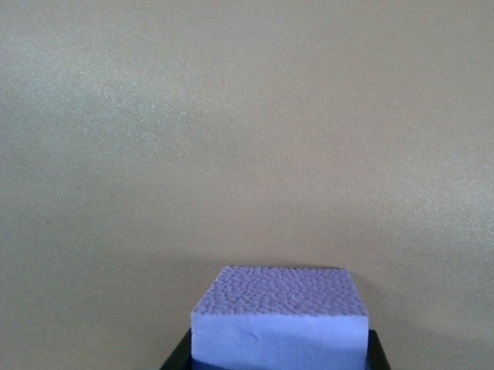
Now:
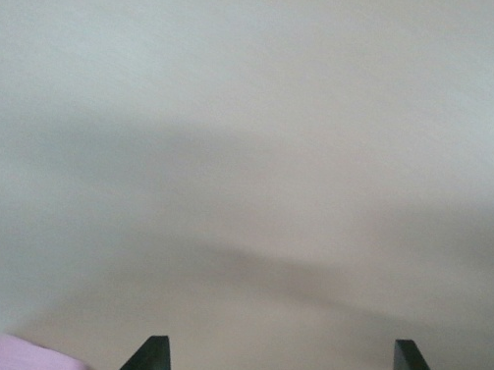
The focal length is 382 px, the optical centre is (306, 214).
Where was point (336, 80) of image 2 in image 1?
out of view
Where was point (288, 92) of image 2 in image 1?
out of view
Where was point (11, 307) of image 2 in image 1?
out of view
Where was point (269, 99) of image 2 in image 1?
out of view
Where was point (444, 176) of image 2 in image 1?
out of view
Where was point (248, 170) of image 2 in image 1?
out of view
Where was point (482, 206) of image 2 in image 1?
out of view
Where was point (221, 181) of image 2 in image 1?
out of view
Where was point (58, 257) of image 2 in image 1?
out of view
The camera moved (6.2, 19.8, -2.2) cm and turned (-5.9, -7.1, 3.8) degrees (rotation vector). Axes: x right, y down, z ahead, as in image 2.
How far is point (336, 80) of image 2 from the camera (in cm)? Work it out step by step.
Match in image 1: out of view, so can't triangulate
Depth: about 22.3 cm
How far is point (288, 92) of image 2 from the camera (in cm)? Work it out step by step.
Match in image 1: out of view, so can't triangulate
Depth: about 22.7 cm
